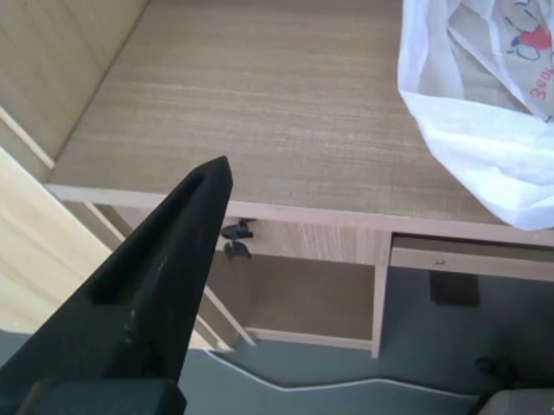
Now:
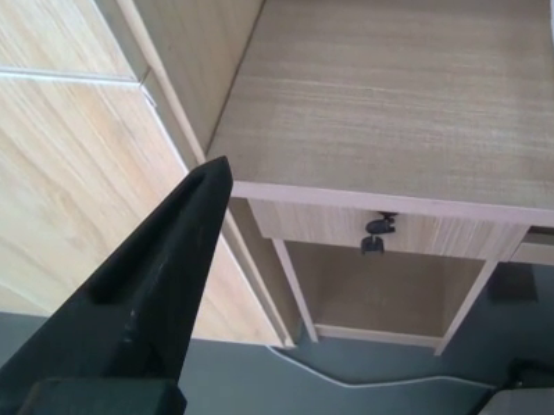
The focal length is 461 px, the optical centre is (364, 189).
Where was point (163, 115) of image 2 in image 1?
out of view
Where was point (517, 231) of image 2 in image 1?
[381, 236]
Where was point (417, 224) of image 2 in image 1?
[281, 229]
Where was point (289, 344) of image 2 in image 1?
[225, 348]
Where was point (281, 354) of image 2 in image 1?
[218, 358]
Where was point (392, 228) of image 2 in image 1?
[249, 233]
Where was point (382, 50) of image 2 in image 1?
[255, 53]
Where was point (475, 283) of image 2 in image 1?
[375, 288]
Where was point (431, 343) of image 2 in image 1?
[364, 346]
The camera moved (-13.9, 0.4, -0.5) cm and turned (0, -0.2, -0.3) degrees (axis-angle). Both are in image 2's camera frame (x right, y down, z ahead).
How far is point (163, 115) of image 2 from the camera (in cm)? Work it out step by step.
In image 1: out of view, so can't triangulate
Estimated depth ≈ 36.2 cm
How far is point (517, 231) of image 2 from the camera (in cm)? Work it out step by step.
In image 1: (381, 236)
Lens distortion: small
Corrected for the turn = (381, 236) rotated by (0, 0.2, 0.3) degrees = (382, 236)
Parallax in x = 382 - 517 = -135 px
Pixels from centre = 382 - 364 = 18 px
Depth = (focal length * move right - pixels from centre * move ahead) / parallax = (461 * (-13.9) - 18 * (-0.5)) / (-135) = (-6407.9 - (-9)) / (-135) = -6398.9 / (-135) = 47.4 cm
